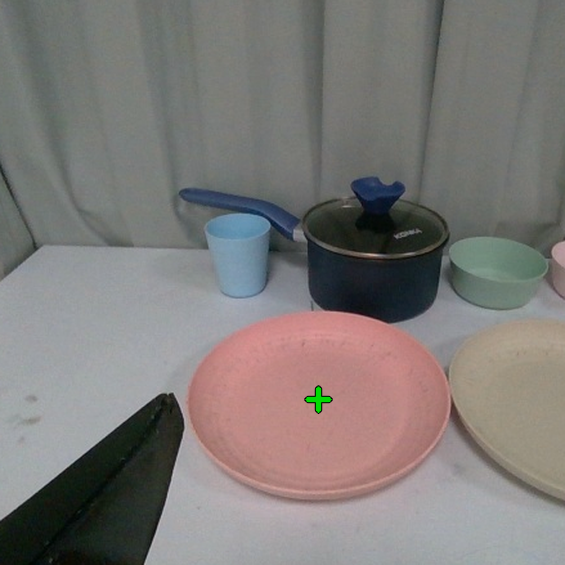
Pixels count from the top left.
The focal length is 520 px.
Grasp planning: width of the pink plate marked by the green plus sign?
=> My estimate is 21.9 cm.
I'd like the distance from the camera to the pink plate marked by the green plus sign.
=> Close to 46.7 cm.
